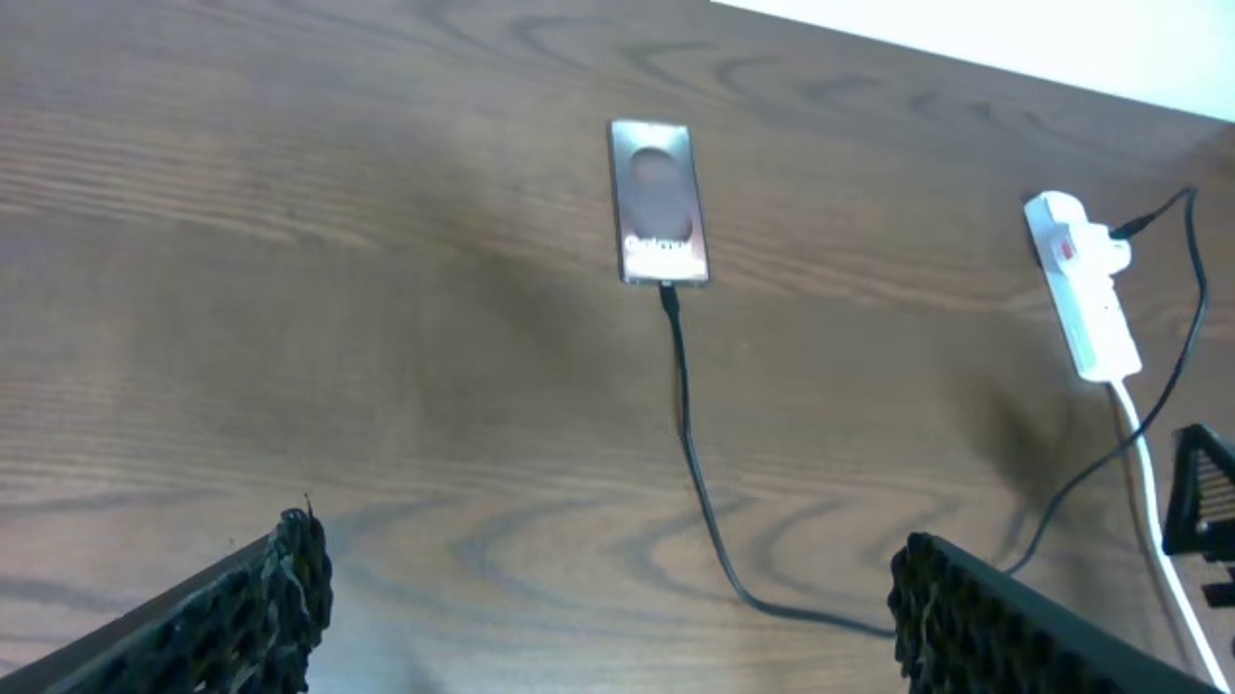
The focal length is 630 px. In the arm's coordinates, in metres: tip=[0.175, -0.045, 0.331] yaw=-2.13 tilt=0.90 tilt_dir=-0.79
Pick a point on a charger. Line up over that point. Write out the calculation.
Charger: pixel (687, 425)
Going straight down, the gripper lands at: (471, 604)
Gap right in the picture ≈ 0.149 m
Gap up in the picture ≈ 0.128 m
Picture right, in the arm's axes = (cos(yaw), sin(yaw)) = (cos(-2.13), sin(-2.13)) = (-0.531, -0.848)
Picture up, in the arm's axes = (-sin(yaw), cos(yaw)) = (0.848, -0.531)
Move = gap right · picture right + gap up · picture up = 0.149 · (-0.531, -0.848) + 0.128 · (0.848, -0.531) = (0.029, -0.194) m
Target = tip + move = (0.175, -0.045) + (0.029, -0.194) = (0.204, -0.239) m
Length of the move = √(0.029² + (-0.194)²) = 0.196 m
Lined up before moving (within 0.02 m)? 0.196 ≥ 0.02, so no
